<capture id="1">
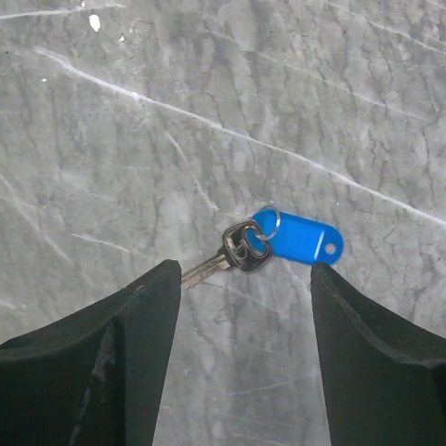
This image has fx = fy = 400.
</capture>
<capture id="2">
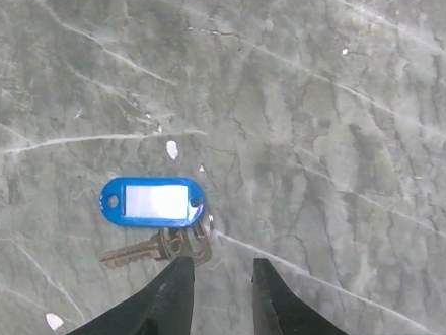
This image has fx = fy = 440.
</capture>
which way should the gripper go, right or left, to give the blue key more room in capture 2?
right
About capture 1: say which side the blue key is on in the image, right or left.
right
